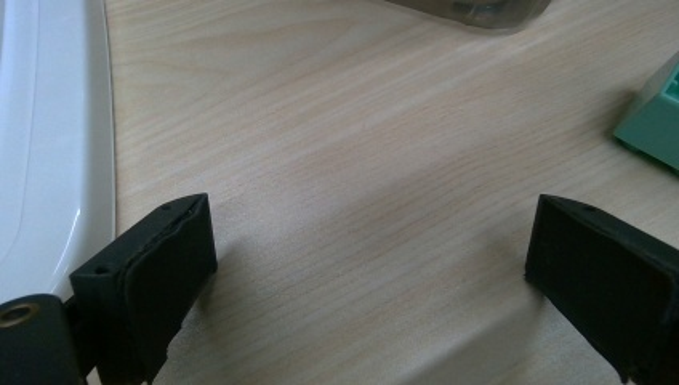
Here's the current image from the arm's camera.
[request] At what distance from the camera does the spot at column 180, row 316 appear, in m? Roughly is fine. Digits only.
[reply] 0.07
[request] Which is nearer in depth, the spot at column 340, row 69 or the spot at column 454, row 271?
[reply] spot at column 454, row 271
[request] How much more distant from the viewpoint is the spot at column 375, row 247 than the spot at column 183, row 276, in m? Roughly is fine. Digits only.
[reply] 0.03
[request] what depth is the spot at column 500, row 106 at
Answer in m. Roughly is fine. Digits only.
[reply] 0.13
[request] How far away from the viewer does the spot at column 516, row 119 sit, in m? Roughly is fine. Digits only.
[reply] 0.12
